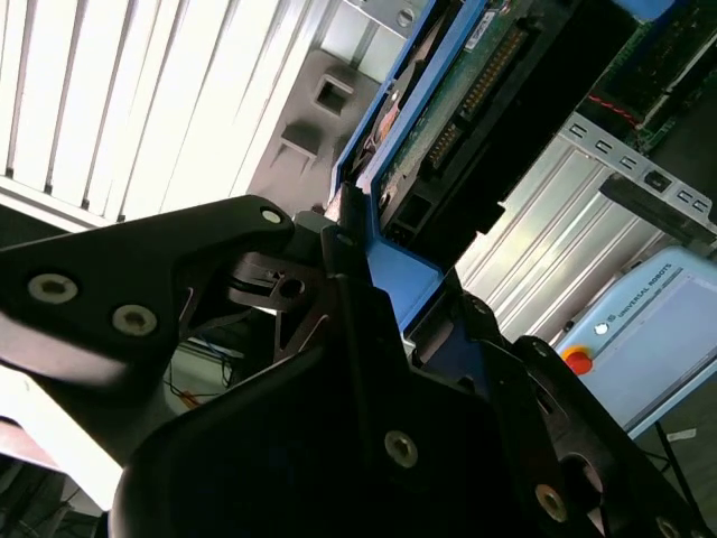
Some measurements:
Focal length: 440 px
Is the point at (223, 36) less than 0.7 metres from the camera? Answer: yep
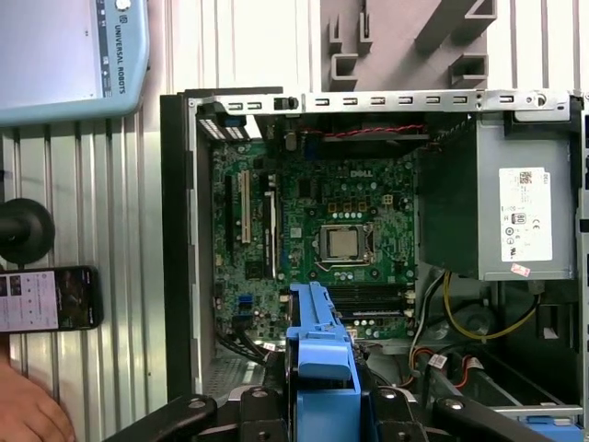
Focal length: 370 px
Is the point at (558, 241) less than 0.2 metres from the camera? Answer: nope
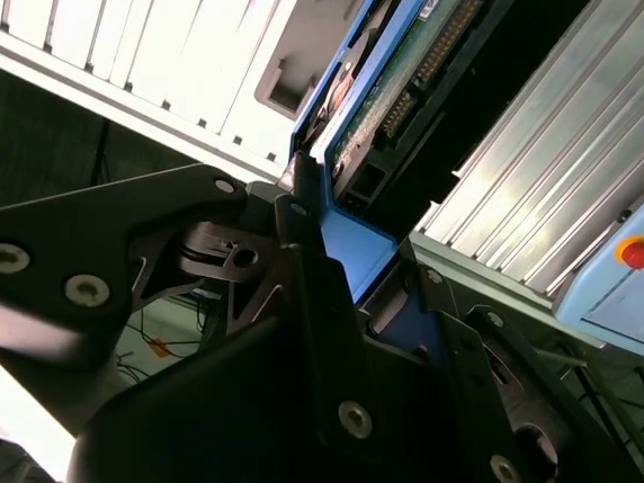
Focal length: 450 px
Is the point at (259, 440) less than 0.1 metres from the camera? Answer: yep
